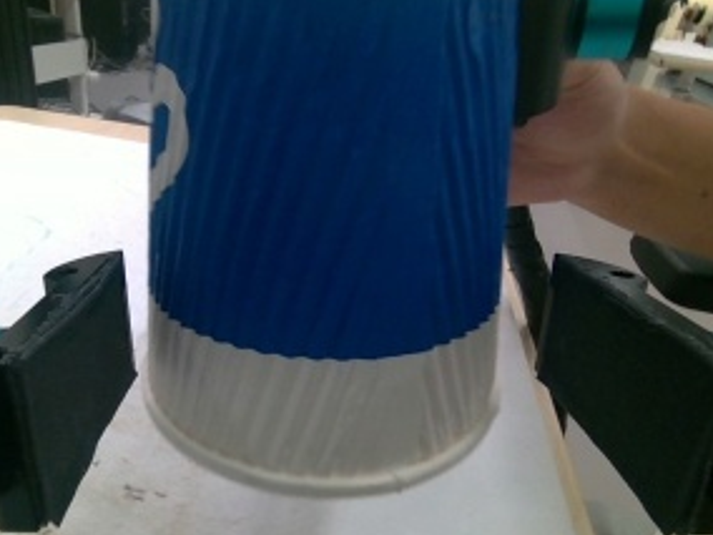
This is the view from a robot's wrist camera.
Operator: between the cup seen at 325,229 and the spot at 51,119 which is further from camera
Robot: spot at 51,119
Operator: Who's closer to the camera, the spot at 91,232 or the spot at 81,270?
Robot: spot at 81,270
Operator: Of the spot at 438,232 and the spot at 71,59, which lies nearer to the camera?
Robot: spot at 438,232
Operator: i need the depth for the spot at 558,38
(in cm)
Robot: 9.8
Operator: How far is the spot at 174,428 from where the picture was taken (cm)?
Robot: 9.4
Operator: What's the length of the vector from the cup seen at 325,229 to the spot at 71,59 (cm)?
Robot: 277.3
